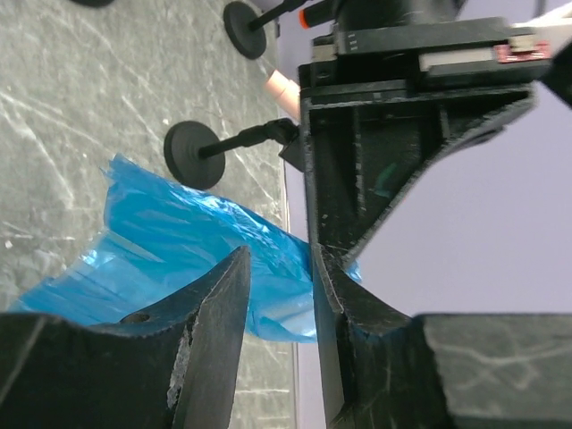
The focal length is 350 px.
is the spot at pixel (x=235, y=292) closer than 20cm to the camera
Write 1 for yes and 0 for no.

1

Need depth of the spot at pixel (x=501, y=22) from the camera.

13.9cm.

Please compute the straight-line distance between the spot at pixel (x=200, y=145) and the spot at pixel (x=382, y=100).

About 44.0cm.

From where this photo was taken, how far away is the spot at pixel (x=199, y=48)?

Around 59.6cm.

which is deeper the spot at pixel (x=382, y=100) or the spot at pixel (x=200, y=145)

The spot at pixel (x=200, y=145) is deeper.

